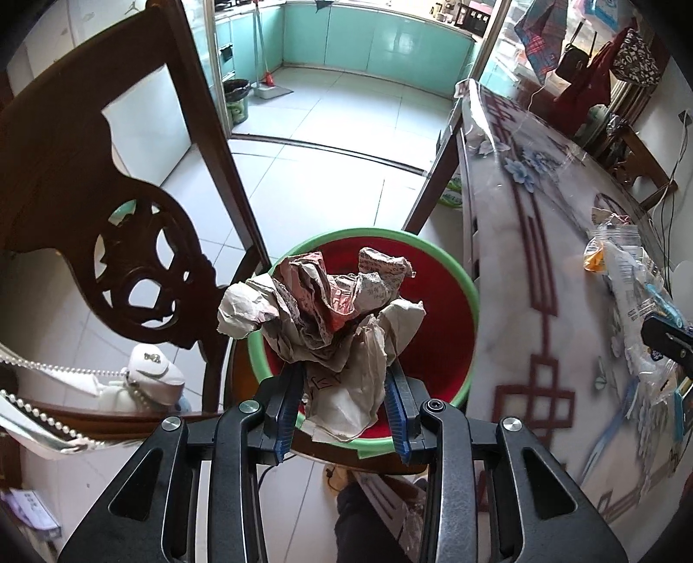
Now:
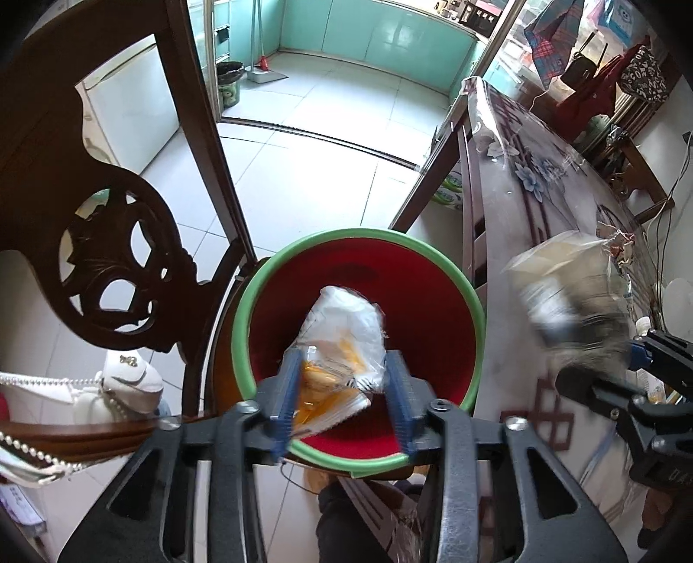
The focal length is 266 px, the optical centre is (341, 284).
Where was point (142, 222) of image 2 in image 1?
[166, 229]
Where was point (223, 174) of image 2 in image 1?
[237, 187]
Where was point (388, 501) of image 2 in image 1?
[401, 492]
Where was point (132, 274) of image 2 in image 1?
[157, 275]
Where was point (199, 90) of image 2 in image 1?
[208, 107]
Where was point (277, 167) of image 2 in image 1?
[288, 180]
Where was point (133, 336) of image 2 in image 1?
[158, 331]
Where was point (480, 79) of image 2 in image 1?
[472, 81]
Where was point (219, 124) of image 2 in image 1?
[230, 141]
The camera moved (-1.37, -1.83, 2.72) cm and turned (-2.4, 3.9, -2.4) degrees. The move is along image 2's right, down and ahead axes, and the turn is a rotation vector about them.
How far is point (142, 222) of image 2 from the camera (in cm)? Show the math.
Same point in image 1: (166, 229)
Lens distortion: too large to triangulate
Estimated depth ≈ 20.4 cm
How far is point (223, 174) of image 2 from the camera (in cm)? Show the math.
Same point in image 1: (237, 187)
Lens distortion: too large to triangulate
Estimated depth ≈ 30.1 cm
